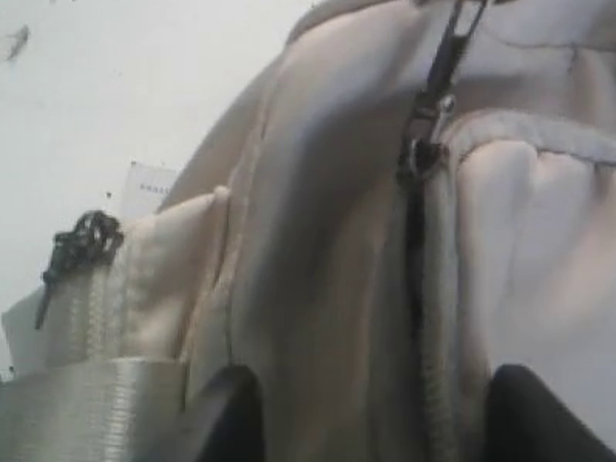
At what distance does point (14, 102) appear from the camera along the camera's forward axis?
0.995 ft

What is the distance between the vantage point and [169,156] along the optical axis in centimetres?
31.0

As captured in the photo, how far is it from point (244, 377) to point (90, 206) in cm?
19.9

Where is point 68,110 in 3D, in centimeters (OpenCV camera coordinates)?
(-9.3, -4.7, 30.7)

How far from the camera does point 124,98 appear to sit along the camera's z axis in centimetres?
31.5

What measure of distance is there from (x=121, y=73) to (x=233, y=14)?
5.9cm

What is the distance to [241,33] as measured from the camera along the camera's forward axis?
0.341 m

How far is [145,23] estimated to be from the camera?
0.330 meters

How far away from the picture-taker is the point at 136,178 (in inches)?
11.95

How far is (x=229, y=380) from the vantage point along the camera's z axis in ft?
0.361

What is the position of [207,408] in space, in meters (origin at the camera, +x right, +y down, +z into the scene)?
(-0.013, 0.023, 0.101)

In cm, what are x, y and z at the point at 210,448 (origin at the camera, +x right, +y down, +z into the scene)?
(-1.1, 2.6, 9.1)

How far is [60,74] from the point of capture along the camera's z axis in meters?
0.312

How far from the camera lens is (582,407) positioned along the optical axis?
0.142 meters
